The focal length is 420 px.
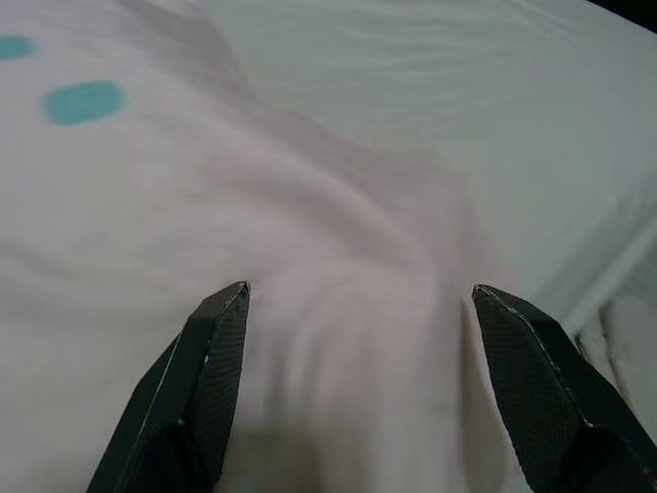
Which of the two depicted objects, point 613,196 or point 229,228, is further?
point 613,196

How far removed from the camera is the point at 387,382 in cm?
11.0

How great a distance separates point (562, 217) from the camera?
12.94 inches

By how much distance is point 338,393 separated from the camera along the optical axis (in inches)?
4.14

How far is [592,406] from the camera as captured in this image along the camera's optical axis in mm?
68

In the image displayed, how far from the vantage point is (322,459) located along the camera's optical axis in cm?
9.7

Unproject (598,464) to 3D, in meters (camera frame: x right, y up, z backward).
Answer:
(0.044, -0.036, -0.068)

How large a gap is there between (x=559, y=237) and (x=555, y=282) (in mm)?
41

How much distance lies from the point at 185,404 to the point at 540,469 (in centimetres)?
6.6

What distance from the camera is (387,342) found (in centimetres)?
11.6

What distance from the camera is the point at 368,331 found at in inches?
4.60

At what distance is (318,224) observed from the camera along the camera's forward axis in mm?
129

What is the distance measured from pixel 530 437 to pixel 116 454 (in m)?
0.074

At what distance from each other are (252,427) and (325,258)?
0.050 metres

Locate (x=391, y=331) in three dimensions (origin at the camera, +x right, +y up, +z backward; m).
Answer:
(0.018, -0.025, -0.118)

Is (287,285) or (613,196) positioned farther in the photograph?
(613,196)

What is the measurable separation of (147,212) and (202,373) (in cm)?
6.0

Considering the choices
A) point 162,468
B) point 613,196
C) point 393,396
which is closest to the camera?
point 162,468

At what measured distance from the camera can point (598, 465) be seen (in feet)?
0.223

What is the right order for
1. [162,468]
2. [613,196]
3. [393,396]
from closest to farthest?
[162,468]
[393,396]
[613,196]

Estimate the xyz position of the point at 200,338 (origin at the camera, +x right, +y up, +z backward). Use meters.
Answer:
(-0.024, -0.019, -0.081)

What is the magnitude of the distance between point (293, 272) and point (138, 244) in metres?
0.043

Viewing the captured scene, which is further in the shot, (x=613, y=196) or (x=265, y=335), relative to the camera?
(x=613, y=196)
